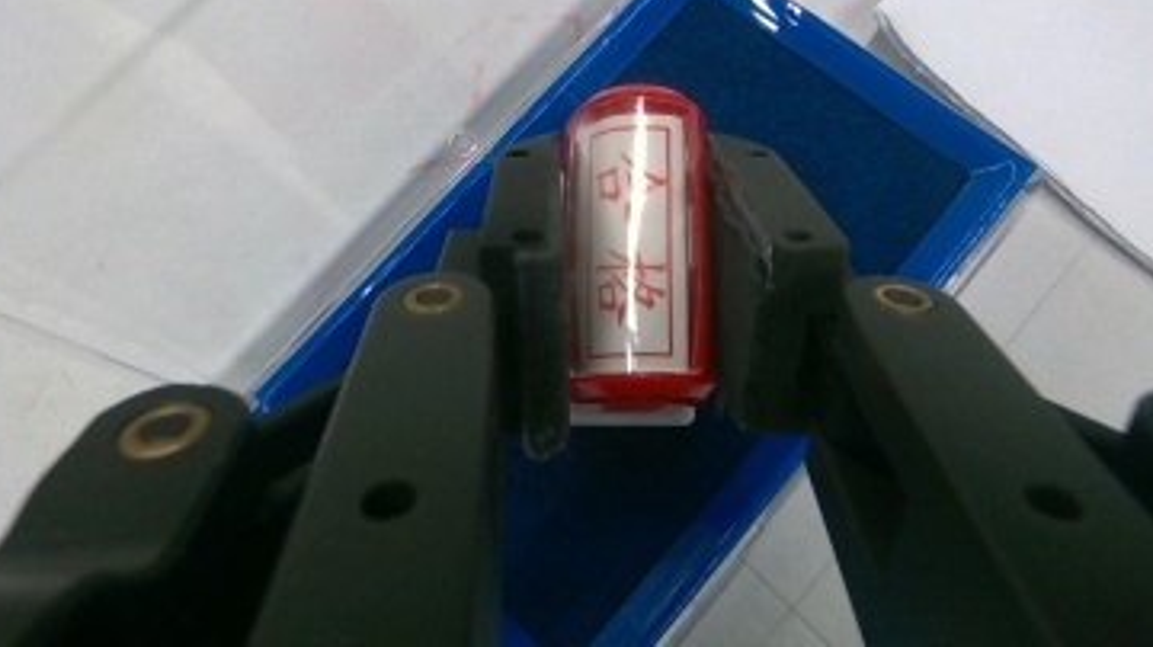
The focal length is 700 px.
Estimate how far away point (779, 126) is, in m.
0.137
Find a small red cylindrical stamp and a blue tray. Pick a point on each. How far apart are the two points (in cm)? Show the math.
Small red cylindrical stamp: at (635, 184), depth ≈ 10.4 cm
Blue tray: at (626, 514), depth ≈ 12.1 cm
Offset in the image plane ≈ 5.6 cm
Depth offset = 12.1 - 10.4 = 1.7 cm
Straight-line distance = sqrt(offset in the image plane^2 + depth offset^2) = sqrt(5.6^2 + 1.7^2) = 5.9 cm
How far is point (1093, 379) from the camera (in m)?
0.134
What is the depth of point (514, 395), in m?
0.089
